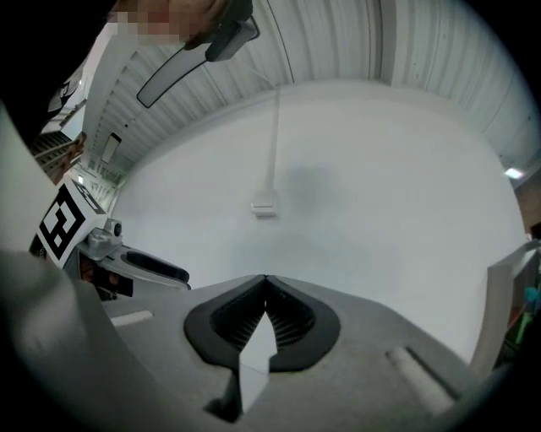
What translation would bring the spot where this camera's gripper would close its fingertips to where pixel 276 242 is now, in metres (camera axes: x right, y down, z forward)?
(0.035, 0.040, 0.293)

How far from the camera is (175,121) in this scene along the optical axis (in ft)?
3.946

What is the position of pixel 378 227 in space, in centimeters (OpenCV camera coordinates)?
(33.0, 4.2, 31.2)

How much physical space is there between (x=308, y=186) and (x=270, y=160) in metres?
0.210

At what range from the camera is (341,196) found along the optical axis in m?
0.381

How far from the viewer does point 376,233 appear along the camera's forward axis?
308 mm

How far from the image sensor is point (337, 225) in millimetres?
356

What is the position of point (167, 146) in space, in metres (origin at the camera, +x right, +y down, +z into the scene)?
(-1.188, -0.799, 1.179)

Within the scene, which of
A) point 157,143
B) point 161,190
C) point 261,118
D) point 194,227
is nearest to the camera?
point 194,227

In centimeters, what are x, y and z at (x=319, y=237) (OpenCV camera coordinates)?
(15.5, 7.2, 36.2)

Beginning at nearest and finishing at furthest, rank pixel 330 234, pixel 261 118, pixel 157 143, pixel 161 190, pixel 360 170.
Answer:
pixel 330 234 → pixel 360 170 → pixel 261 118 → pixel 161 190 → pixel 157 143

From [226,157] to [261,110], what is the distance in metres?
0.460

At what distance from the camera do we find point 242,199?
19.82 inches

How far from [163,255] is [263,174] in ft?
2.189

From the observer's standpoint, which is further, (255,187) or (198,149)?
(198,149)

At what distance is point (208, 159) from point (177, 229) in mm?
442

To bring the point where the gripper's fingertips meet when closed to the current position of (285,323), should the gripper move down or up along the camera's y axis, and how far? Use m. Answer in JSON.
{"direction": "down", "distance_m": 0.025}

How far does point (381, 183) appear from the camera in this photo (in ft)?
1.134

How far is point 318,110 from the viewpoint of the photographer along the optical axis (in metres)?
0.564

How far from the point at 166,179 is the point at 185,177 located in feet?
0.987

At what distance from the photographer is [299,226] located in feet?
1.292

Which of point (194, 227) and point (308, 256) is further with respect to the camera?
point (194, 227)

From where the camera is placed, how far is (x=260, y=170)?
1.726ft

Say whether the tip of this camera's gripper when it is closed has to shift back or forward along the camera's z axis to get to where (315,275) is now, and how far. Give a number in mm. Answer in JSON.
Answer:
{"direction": "forward", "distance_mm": 223}

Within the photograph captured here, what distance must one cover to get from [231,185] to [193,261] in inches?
14.60

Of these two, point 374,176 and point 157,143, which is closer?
point 374,176

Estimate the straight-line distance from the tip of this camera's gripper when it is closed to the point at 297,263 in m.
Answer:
0.284
